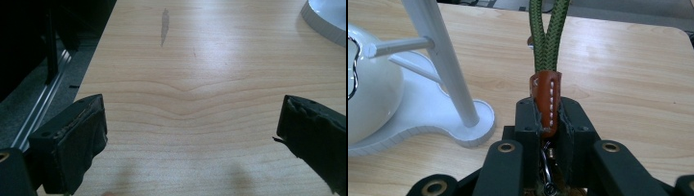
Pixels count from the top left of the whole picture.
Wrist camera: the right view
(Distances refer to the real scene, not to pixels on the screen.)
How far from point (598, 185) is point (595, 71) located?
0.26 meters

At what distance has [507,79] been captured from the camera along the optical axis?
1.011 ft

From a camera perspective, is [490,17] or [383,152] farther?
[490,17]

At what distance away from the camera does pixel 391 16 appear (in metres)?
0.41

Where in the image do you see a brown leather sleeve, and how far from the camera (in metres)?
[547,96], 0.095 metres

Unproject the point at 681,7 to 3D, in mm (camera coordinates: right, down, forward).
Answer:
(1199, -677, 1518)

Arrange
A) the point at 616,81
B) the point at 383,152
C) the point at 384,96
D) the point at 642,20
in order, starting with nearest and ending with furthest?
1. the point at 384,96
2. the point at 383,152
3. the point at 616,81
4. the point at 642,20

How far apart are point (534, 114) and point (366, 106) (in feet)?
0.60

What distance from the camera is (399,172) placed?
0.762ft

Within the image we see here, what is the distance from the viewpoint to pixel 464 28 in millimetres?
385

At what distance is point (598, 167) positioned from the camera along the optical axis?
6.7cm

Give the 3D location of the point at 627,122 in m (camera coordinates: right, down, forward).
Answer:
(0.136, 0.031, 0.257)

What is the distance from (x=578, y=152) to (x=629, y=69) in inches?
11.00

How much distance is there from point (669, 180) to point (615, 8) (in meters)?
1.61

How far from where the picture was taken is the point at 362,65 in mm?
192

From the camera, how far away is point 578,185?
0.08 meters

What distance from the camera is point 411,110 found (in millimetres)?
266

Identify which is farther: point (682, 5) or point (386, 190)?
point (682, 5)
